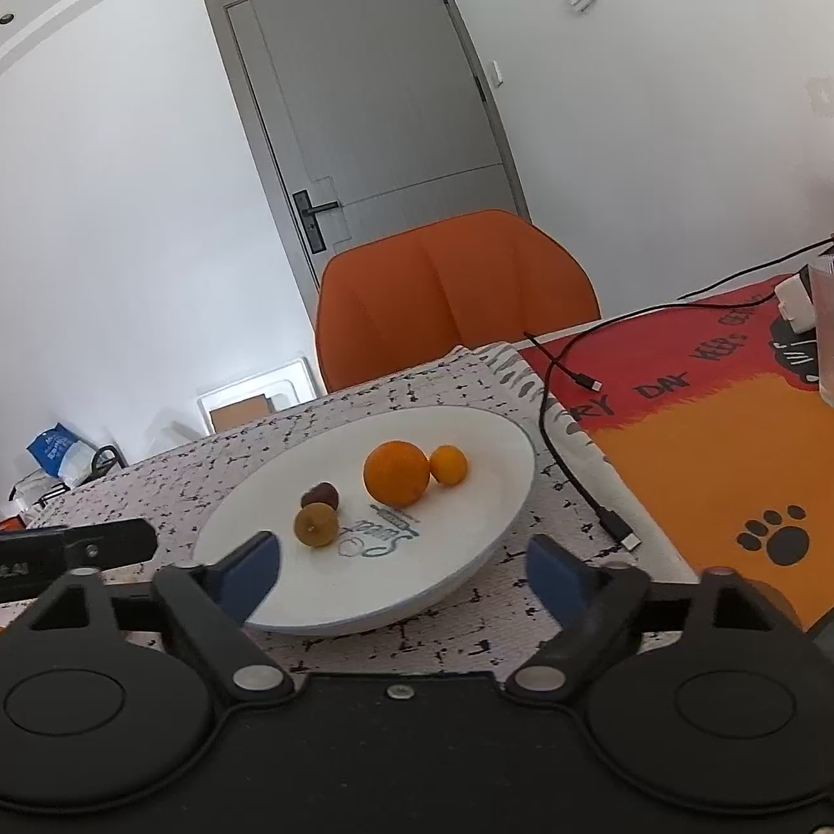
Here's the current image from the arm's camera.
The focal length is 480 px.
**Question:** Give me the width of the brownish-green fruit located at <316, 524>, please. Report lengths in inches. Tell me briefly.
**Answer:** roughly 1.1 inches

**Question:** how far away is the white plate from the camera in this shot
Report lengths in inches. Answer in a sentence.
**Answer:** I'd say 10.0 inches.

